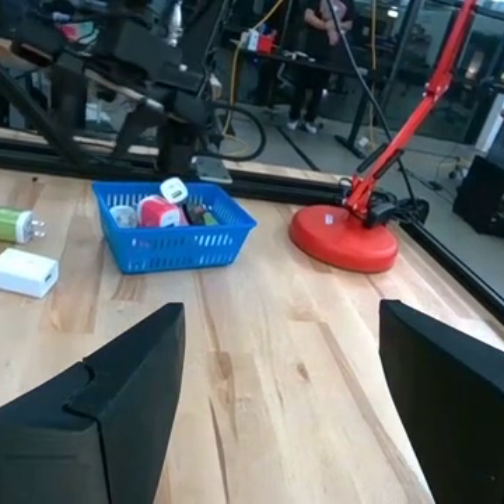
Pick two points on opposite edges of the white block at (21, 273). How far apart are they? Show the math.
Actual size ≈ 3.7 cm
Opposite edges: (17, 293), (27, 252)
Size in pixels = √((27 - 17)² + (293 - 252)²) = 42 px
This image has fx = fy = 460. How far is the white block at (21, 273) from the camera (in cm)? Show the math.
Distance from the camera = focal length × actual size / size in pixels = 460 × 3.7 / 42 = 40.5 cm
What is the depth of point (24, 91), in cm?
57.4
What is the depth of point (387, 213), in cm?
64.1
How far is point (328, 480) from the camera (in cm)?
29.7
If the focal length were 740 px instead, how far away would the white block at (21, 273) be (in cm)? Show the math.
Distance from the camera = focal length × actual size / size in pixels = 740 × 3.7 / 42 = 65.2 cm
